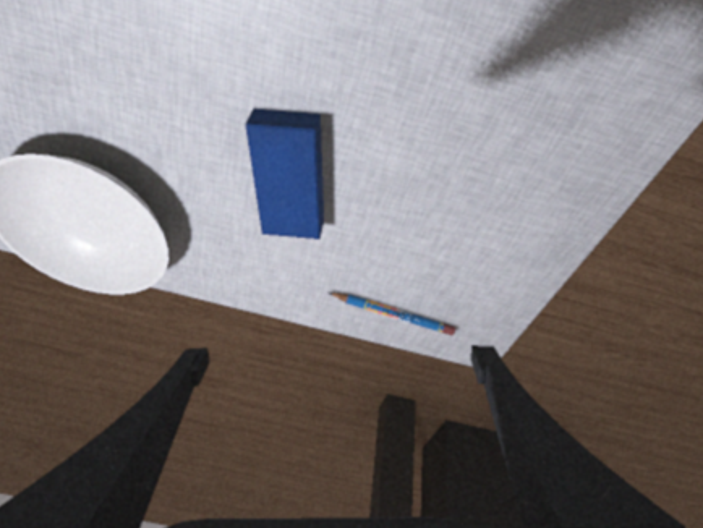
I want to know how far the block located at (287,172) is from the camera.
0.37 m
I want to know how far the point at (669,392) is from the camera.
2.11 m
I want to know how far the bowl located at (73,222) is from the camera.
0.47 m
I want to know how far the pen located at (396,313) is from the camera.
0.50 m
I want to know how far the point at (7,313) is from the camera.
2.25 m
